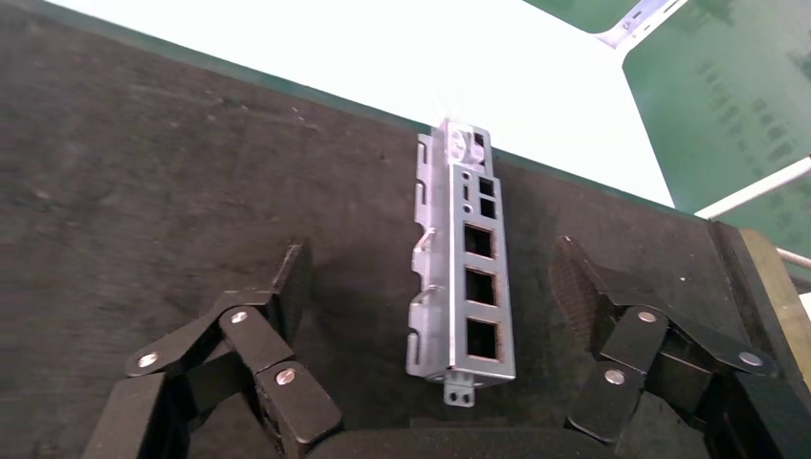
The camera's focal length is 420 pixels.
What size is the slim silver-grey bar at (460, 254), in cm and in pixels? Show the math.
True span ~ 13.2 cm
Edge pixels: (460, 123), (460, 405)
Span in the image = 405 - 123 = 282 px
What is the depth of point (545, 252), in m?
0.222
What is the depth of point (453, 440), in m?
0.069
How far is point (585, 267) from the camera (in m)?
0.139
